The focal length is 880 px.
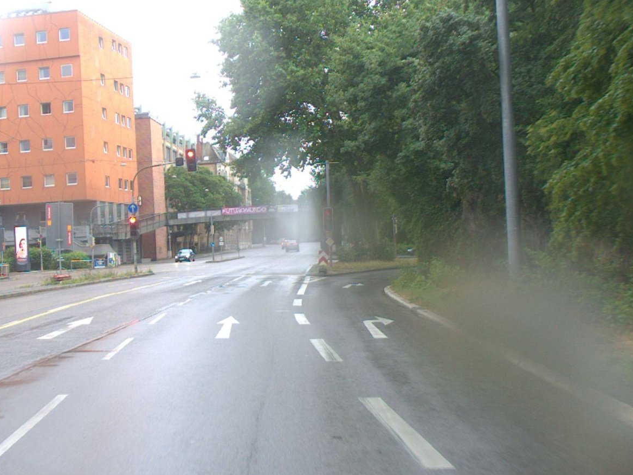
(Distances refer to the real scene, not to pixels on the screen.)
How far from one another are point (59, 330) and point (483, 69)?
11847 millimetres

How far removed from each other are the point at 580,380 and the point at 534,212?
53.3ft

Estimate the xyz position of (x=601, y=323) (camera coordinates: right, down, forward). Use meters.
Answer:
(4.42, 1.28, 13.98)

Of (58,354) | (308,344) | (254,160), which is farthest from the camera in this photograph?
(254,160)

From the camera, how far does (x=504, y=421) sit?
8073 millimetres

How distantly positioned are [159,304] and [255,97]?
34.7 metres

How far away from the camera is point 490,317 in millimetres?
16337

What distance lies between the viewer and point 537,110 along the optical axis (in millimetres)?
21882

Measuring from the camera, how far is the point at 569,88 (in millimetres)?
17337

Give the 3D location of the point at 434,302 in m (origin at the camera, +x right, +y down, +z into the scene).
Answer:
(2.89, 1.52, 21.86)

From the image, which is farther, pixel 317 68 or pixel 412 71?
pixel 317 68

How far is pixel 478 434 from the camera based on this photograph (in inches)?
296

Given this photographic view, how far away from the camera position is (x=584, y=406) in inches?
342

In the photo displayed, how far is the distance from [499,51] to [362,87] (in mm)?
7775

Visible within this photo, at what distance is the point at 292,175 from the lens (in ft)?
208

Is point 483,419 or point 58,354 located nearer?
point 483,419

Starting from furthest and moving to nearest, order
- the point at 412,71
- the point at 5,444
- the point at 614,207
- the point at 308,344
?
the point at 412,71 > the point at 614,207 > the point at 308,344 > the point at 5,444

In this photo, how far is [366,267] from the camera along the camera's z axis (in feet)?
178

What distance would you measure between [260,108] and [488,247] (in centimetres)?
2810

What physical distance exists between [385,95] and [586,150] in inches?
631

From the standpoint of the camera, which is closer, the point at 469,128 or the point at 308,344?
the point at 308,344

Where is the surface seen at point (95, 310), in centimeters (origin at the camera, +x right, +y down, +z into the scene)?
(-570, 181, 2220)

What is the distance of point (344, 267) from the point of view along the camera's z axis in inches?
2132
